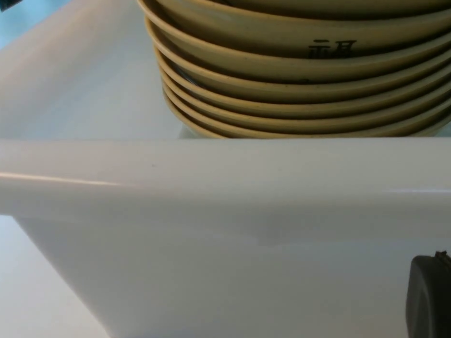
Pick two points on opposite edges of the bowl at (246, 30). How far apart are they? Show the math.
True size ≈ 12.8 cm
Edges: (182, 29), (450, 29)
Size in the image = 450 - 182 = 268 px
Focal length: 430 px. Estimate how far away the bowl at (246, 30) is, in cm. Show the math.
Distance from the camera = focal length × true size / size in the image = 430 × 12.8 / 268 = 20.5 cm
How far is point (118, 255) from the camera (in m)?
0.170
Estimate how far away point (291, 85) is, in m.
0.204
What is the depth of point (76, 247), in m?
0.169
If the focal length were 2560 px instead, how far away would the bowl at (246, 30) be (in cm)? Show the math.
Distance from the camera = focal length × true size / size in the image = 2560 × 12.8 / 268 = 122.3 cm
